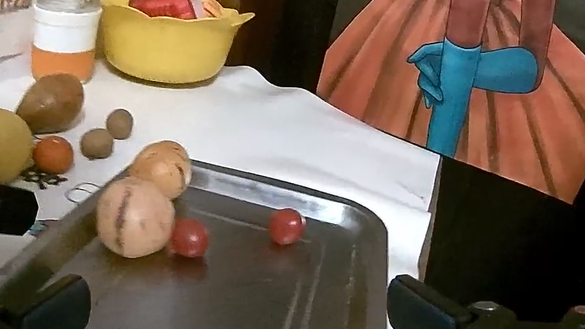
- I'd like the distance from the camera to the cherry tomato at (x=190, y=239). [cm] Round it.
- approx. 28 centimetres
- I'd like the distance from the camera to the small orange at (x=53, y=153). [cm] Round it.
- approx. 34 centimetres
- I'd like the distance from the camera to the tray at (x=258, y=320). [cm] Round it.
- approx. 25 centimetres
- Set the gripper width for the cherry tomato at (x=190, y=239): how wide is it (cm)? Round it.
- approx. 2 centimetres
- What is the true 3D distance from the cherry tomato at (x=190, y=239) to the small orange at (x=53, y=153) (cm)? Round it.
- approx. 14 centimetres
